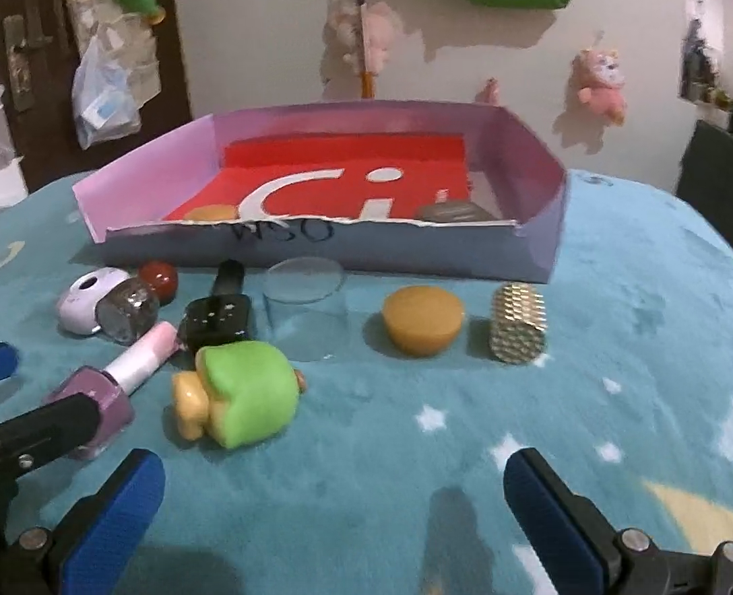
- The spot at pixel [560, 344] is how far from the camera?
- 18.5 centimeters
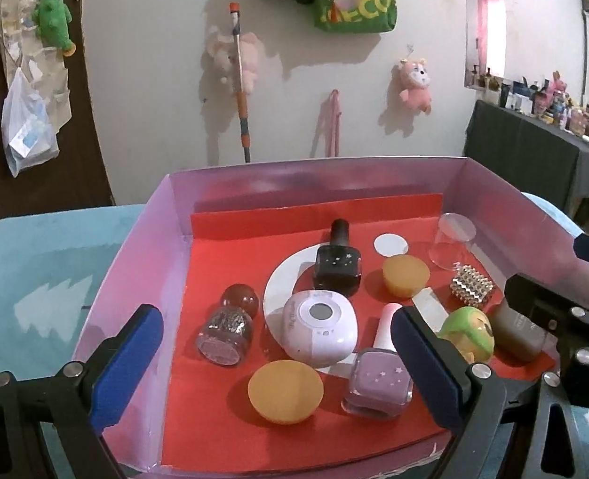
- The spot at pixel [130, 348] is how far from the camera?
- 8.0 centimeters
